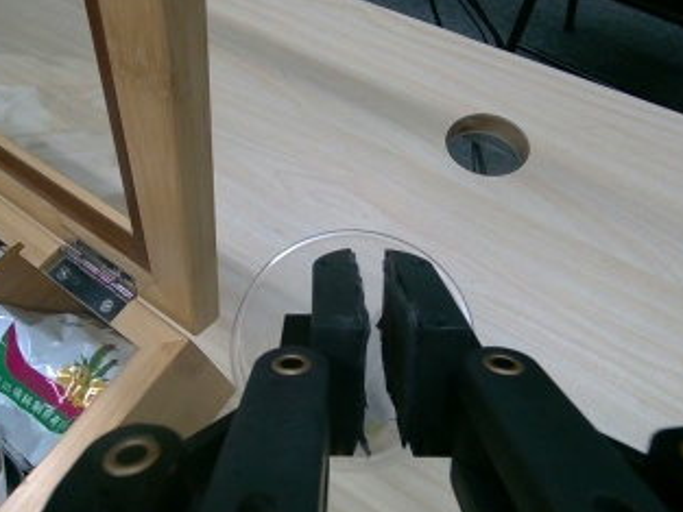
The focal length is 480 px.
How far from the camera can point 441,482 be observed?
0.663ft

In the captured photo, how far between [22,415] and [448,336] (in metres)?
0.16

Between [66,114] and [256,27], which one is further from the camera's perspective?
[256,27]

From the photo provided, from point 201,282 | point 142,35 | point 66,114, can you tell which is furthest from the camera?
point 66,114

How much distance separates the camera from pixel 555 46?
1.24 metres

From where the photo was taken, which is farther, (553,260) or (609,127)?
(609,127)

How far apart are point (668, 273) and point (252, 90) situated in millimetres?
269

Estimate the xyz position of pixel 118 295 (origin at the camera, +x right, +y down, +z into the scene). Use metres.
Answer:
(-0.080, 0.014, 0.166)

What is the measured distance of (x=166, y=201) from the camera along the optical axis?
12.2cm

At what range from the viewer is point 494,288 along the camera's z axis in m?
0.25

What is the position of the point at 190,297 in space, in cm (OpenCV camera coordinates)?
(-4.7, 1.3, 14.8)

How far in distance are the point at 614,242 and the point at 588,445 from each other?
0.24 meters

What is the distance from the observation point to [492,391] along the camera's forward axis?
6.2 centimetres

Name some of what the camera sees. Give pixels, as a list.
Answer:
- clear plastic cup [302,266]

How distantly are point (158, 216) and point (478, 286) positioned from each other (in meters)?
0.17

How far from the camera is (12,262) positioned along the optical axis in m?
0.17

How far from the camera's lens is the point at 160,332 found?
158 millimetres

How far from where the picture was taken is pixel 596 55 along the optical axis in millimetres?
1217
